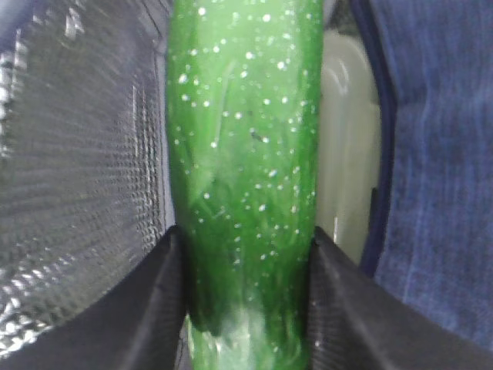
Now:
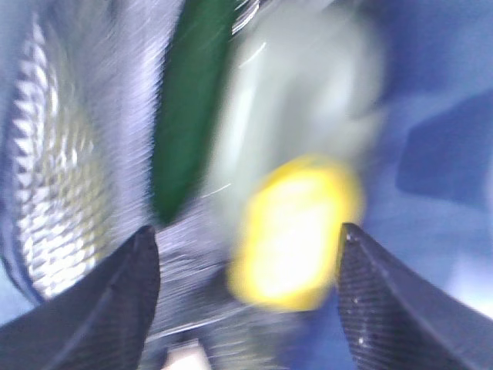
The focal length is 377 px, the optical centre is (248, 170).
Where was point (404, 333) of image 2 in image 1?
on the gripper
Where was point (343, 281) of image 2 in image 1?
on the gripper
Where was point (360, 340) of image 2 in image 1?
on the gripper
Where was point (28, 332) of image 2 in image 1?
on the gripper
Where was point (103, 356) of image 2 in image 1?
on the gripper
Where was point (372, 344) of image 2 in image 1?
on the gripper
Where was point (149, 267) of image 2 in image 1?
on the gripper
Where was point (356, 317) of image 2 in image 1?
on the gripper
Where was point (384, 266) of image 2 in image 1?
on the gripper
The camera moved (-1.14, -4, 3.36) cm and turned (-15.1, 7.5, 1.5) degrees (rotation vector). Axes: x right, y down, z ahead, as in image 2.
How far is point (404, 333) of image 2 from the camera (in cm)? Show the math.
In image 1: it moves with the camera, so can't triangulate
Depth by eye ≈ 7.5 cm
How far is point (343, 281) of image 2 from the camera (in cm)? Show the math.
In image 1: it moves with the camera, so can't triangulate
Depth by eye ≈ 11.3 cm
